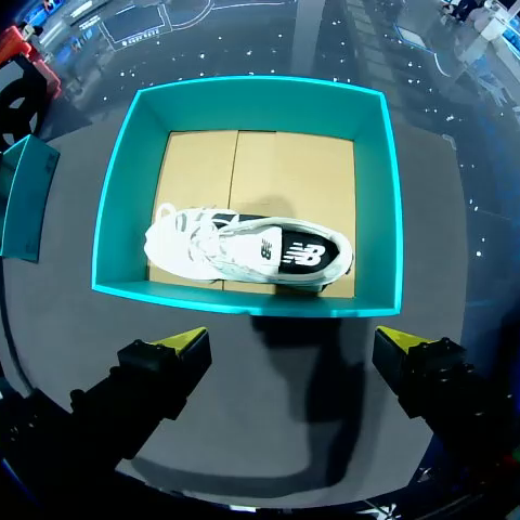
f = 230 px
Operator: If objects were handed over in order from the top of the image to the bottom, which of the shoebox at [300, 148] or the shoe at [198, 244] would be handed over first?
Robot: the shoebox
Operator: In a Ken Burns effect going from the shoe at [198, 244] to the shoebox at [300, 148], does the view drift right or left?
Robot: right
